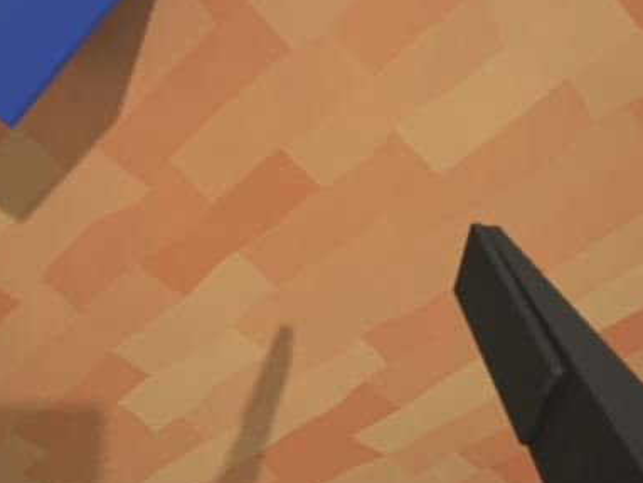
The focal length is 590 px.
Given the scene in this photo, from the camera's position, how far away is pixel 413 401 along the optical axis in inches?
10.23

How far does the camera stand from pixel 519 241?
21.6 cm

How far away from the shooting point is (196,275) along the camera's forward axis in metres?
0.211

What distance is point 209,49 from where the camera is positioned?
164mm

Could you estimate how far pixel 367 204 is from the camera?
0.658 ft

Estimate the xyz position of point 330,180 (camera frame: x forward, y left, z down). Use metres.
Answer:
(0.194, -0.003, -0.020)

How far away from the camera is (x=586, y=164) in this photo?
20.0cm

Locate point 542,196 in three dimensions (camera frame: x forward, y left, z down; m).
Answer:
(0.205, -0.072, -0.016)

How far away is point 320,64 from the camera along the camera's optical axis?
0.170m

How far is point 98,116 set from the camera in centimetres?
17.2

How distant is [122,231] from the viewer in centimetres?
19.7
